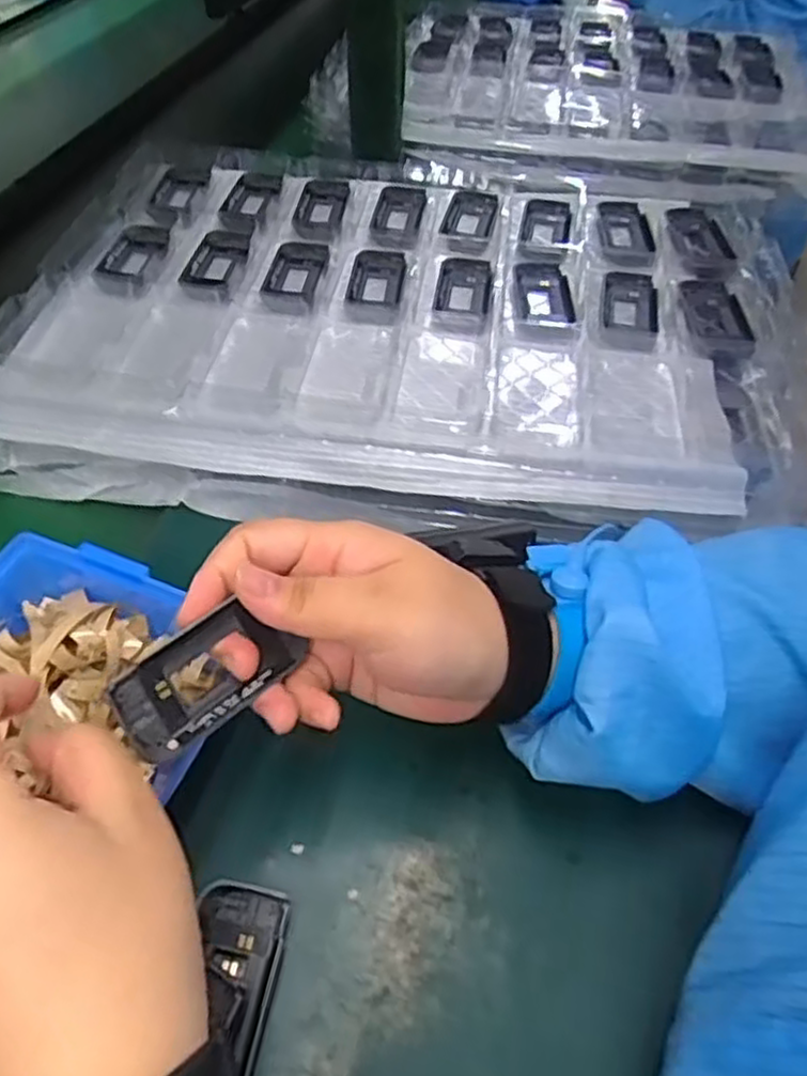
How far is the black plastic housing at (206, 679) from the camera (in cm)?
28.4
